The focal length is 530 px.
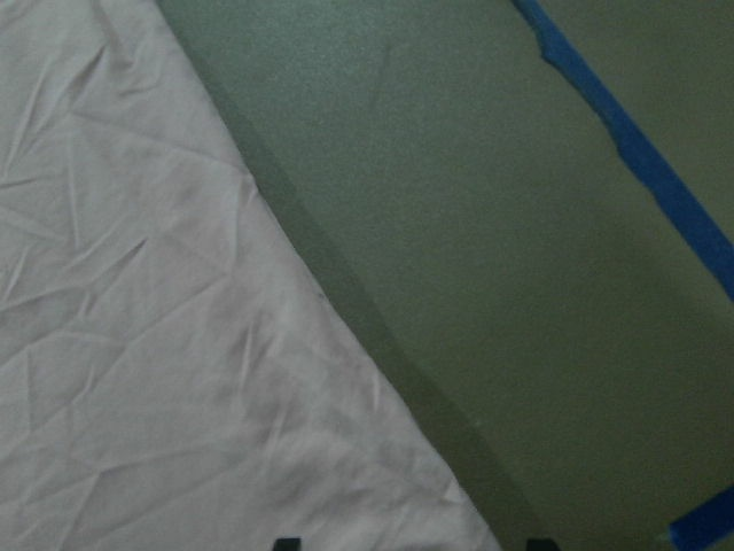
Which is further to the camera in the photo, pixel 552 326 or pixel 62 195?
pixel 62 195

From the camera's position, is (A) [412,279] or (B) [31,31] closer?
(A) [412,279]

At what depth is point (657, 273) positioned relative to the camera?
161 millimetres

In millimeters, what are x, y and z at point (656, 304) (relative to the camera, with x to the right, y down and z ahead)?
(87, 9, 160)

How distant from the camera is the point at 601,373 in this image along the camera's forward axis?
159mm

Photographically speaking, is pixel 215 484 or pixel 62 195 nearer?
pixel 215 484

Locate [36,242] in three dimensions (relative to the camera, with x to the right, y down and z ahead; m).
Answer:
(-0.119, -0.011, 0.189)

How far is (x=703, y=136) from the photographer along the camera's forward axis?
165mm

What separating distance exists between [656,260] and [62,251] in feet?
0.649

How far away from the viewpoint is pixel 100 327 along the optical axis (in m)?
0.181

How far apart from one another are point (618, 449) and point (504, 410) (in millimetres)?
34

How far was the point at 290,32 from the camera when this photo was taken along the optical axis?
0.623 feet

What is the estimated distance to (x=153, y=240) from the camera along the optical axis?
18.4cm

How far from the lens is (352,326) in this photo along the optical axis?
17.1 centimetres

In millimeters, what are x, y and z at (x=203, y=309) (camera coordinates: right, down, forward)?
(-55, 12, 177)

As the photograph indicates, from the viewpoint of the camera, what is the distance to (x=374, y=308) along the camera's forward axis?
0.561 feet

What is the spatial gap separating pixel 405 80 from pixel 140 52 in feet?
0.325

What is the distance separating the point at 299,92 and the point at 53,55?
3.88 inches

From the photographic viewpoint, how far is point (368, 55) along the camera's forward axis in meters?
0.185

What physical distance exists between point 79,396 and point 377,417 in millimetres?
101

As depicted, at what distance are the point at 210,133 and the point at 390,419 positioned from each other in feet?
0.378
